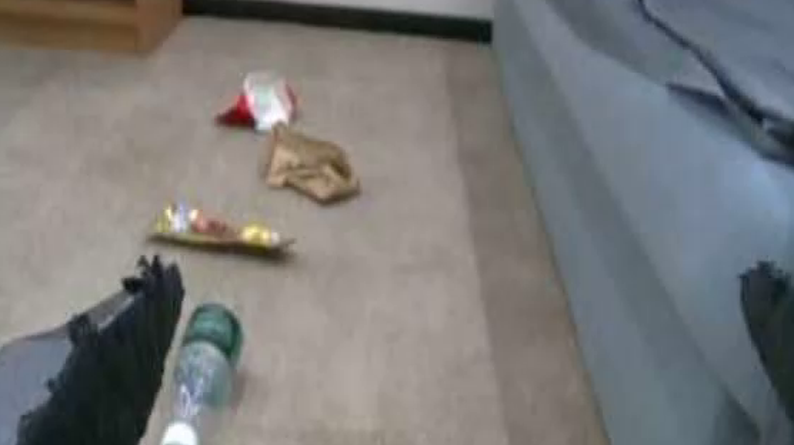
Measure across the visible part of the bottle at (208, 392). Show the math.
True size: about 5.2 cm
Opposite edges: (174, 383), (227, 397)
Apparent size = sqrt((227 - 174)^2 + (397 - 383)^2) = 55 px
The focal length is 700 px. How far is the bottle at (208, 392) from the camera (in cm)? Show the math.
Distance from the camera = focal length * true size / apparent size = 700 * 5.2 / 55 = 66.2 cm
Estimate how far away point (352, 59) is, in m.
1.66
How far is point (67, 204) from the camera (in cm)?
101.5
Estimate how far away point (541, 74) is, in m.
1.08
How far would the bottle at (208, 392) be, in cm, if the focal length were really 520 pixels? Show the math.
Distance from the camera = focal length * true size / apparent size = 520 * 5.2 / 55 = 49.2 cm
